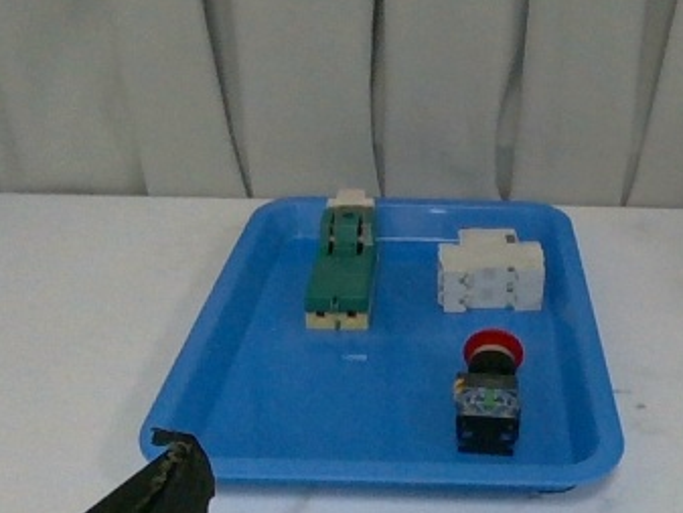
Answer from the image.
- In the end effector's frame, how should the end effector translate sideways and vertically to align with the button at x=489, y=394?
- right: 1.4 cm / down: 21.9 cm
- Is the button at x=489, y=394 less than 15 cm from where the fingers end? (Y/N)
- N
